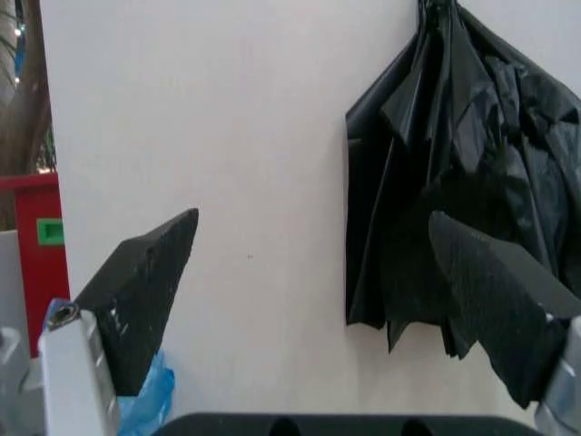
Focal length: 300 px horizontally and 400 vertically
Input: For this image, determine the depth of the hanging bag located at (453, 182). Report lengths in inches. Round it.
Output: The camera sees the hanging bag located at (453, 182) at a depth of 16 in.
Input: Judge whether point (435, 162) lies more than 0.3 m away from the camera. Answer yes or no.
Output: Yes.
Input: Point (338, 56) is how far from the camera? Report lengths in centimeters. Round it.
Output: Point (338, 56) appears at a camera distance of 50 cm.
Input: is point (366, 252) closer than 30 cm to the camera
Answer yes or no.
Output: No.
